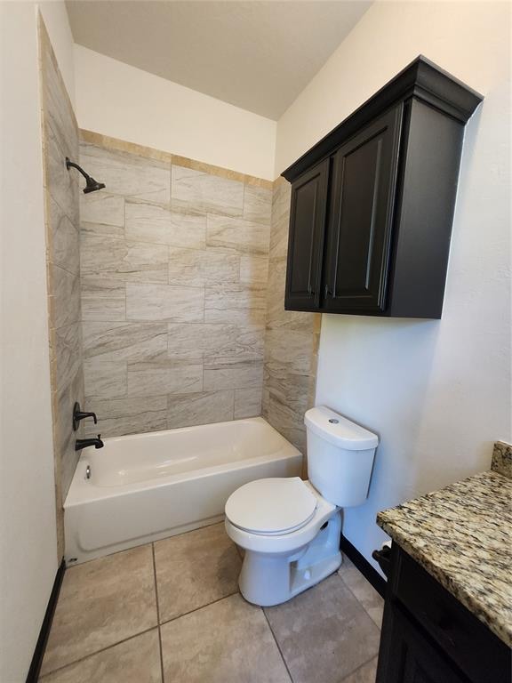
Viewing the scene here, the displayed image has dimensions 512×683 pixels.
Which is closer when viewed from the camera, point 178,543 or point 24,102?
point 24,102

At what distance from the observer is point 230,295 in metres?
2.23

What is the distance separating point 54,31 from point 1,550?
6.72 ft

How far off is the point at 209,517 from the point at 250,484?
0.48m

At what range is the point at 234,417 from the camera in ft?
7.86

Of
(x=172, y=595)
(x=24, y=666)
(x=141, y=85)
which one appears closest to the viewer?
(x=24, y=666)

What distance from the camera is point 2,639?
0.75m

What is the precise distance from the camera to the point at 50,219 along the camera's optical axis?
115 cm

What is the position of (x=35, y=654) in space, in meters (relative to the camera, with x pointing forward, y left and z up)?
(0.97, 0.77, -1.09)

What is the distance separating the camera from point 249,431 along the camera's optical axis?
235cm

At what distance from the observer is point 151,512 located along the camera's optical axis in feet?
5.01

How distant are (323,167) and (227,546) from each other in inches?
79.5

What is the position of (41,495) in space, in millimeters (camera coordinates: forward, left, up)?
(1064, 825, -593)

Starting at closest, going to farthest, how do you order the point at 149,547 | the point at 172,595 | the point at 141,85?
the point at 172,595 < the point at 149,547 < the point at 141,85

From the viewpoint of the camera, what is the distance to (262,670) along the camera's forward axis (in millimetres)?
1023

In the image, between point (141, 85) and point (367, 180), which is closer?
point (367, 180)

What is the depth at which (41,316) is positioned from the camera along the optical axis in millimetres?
1073

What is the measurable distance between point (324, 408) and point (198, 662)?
116 cm

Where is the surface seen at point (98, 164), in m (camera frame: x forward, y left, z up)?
(1.76, 1.00, 1.13)

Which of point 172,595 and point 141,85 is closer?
point 172,595

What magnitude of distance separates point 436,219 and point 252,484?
142 centimetres

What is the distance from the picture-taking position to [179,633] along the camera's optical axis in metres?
1.12

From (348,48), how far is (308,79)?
0.35m
